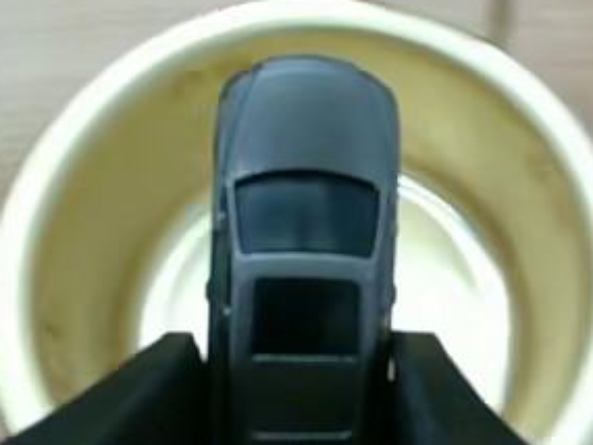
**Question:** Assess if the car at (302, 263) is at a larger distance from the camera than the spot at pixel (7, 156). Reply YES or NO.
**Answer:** NO.

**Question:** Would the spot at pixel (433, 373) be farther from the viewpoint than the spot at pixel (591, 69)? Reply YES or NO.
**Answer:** NO.

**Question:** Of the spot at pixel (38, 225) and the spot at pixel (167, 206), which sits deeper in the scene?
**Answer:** The spot at pixel (167, 206).

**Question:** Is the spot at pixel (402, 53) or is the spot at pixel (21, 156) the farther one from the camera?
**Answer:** The spot at pixel (21, 156).

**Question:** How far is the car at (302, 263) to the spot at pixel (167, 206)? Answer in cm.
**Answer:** 17.1 cm.

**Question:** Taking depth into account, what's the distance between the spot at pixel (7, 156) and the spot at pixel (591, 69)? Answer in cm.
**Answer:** 22.7 cm.

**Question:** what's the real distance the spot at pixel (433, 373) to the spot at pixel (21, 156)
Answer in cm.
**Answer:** 24.7 cm.

